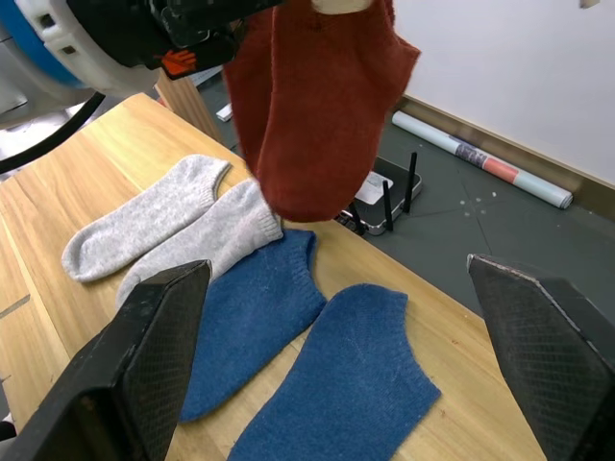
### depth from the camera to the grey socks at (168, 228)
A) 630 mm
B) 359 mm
B) 359 mm

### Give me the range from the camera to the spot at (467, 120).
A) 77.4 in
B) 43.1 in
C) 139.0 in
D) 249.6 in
B) 43.1 in

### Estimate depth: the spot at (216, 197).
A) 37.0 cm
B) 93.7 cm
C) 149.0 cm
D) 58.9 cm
A) 37.0 cm

